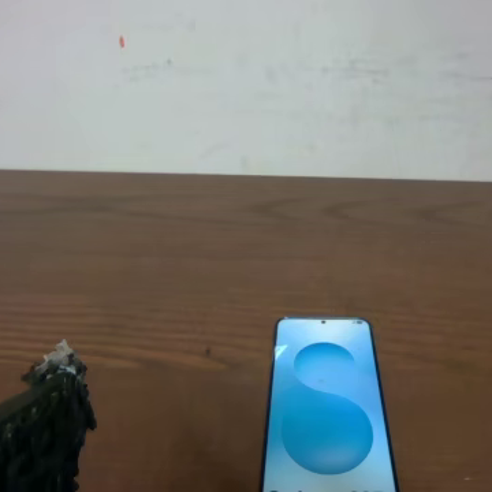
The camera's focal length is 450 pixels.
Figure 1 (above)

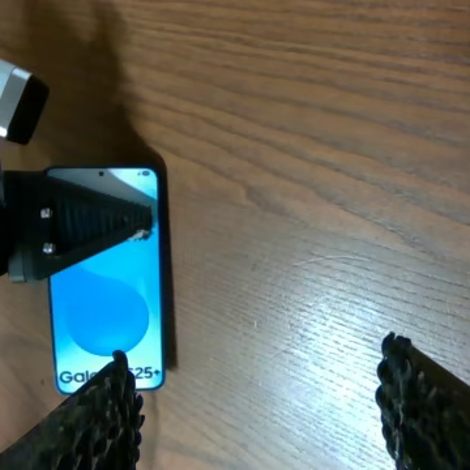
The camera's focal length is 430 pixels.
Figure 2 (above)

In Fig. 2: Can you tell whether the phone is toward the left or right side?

left

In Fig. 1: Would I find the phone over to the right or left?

right

